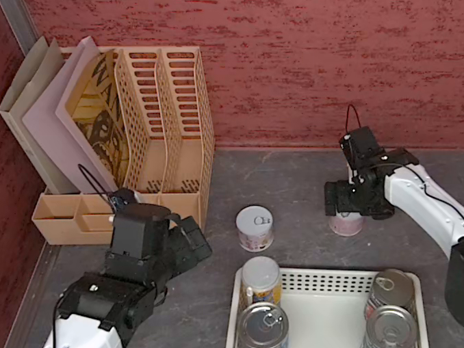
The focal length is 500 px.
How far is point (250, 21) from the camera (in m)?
1.00
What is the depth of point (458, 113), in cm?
118.5
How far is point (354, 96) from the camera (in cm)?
114.7
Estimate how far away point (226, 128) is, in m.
1.22
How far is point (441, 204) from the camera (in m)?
0.71
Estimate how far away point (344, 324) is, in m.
0.96
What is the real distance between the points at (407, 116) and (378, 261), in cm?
37.9
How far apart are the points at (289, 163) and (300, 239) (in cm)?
22.6
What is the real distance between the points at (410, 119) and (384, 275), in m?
0.47
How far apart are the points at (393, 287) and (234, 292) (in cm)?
28.4
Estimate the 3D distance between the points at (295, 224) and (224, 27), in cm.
44.0
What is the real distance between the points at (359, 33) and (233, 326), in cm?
63.0
